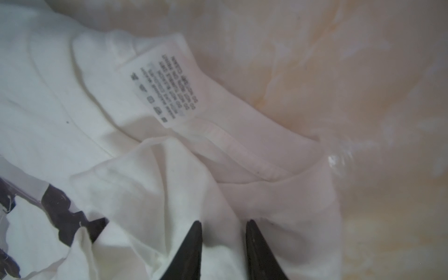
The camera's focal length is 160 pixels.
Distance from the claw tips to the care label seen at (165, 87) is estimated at 8 centimeters.
